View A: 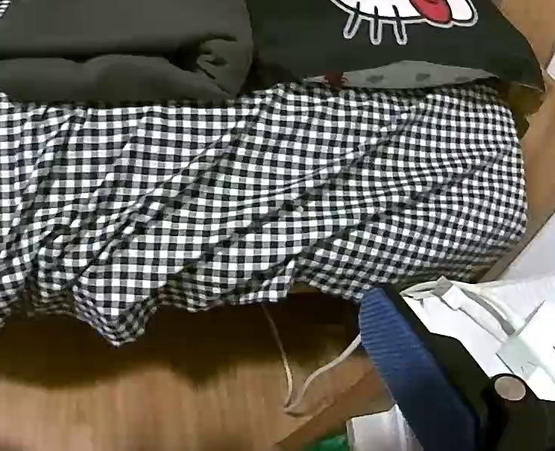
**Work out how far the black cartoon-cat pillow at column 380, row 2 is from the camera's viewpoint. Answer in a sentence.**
From the viewpoint of this photo, the black cartoon-cat pillow at column 380, row 2 is 50.4 cm away.

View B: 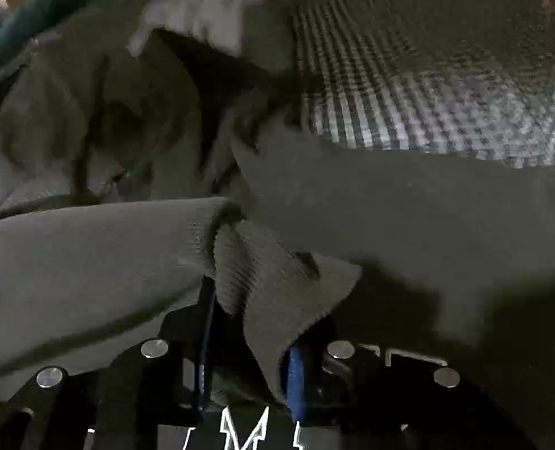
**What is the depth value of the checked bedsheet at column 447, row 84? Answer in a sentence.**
The z-distance from the camera to the checked bedsheet at column 447, row 84 is 32.5 cm.

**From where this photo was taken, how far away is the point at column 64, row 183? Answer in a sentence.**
The distance between the lens and the point at column 64, row 183 is 36.5 cm.

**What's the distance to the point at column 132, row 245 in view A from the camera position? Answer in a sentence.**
The z-distance from the camera to the point at column 132, row 245 in view A is 44.7 cm.

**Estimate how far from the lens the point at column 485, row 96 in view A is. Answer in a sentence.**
The distance between the lens and the point at column 485, row 96 in view A is 59.2 cm.

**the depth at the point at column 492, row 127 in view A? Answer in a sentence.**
Along the camera's viewing axis, the point at column 492, row 127 in view A is 58.7 cm out.

